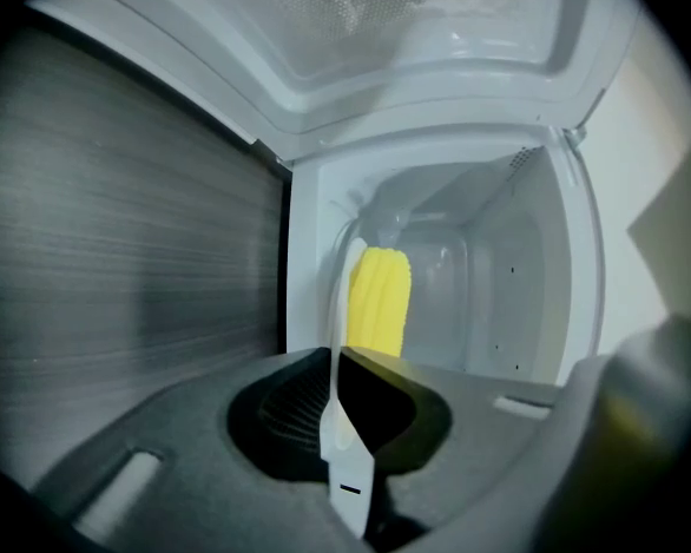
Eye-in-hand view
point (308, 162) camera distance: 13cm
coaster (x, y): Not in the image
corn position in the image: (379, 301)
